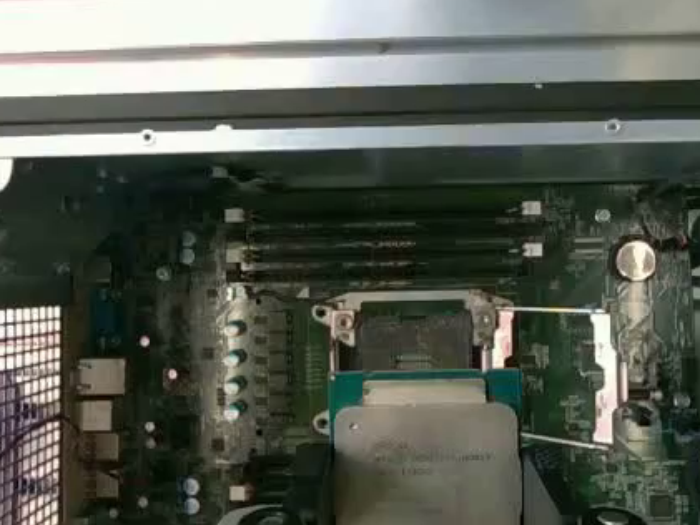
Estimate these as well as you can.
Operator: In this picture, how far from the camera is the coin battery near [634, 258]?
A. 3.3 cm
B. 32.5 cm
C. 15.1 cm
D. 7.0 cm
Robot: B
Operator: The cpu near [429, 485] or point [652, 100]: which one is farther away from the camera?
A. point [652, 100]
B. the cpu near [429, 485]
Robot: A
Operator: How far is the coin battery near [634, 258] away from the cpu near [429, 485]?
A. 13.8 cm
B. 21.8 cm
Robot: B
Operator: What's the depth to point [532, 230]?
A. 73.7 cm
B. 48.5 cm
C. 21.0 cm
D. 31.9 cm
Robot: D
